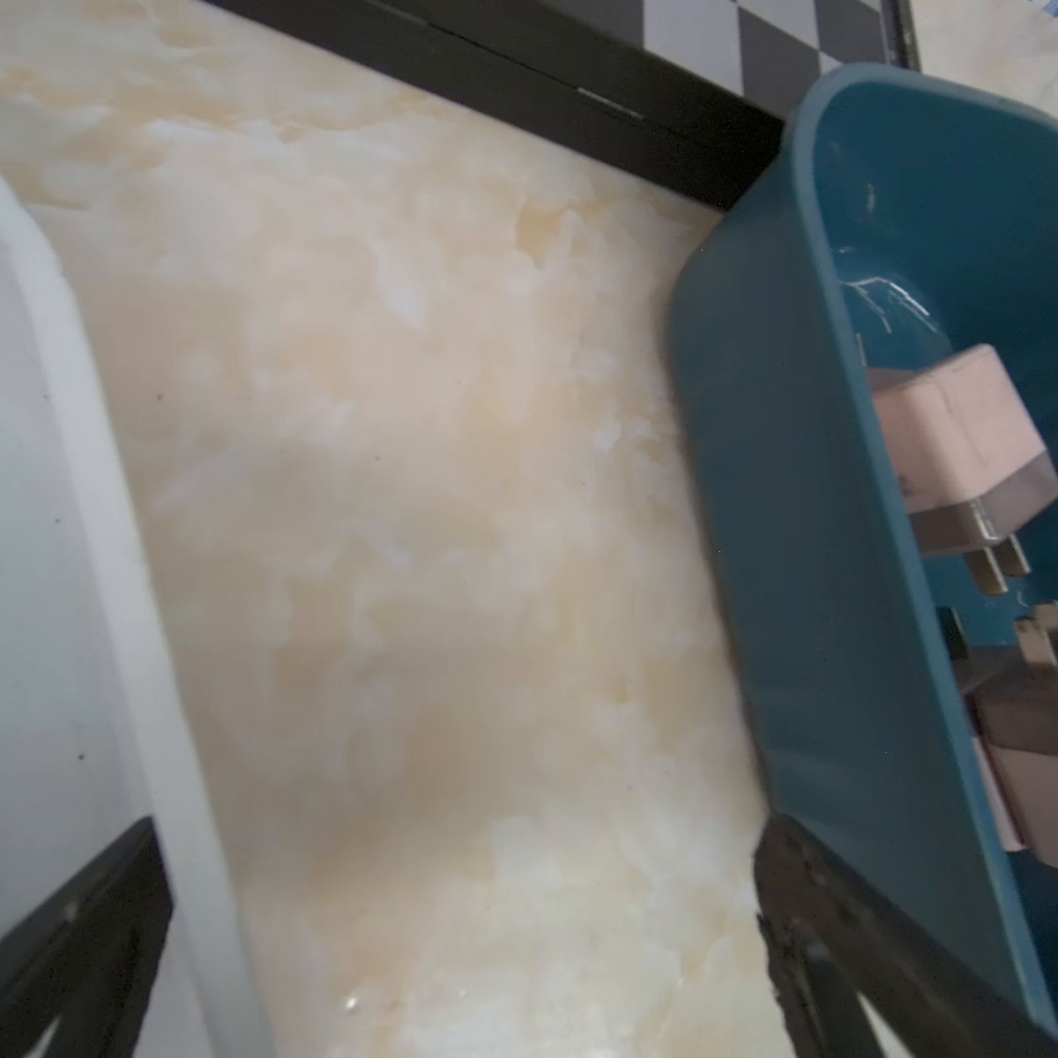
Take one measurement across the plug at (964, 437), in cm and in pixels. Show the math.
True size: about 6.5 cm
Endpoints: (941, 362), (1007, 576)
Apparent size = sqrt((1007 - 941)^2 + (576 - 362)^2) = 224 px
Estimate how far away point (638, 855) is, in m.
0.155
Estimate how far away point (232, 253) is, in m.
0.151
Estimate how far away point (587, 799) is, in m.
0.153
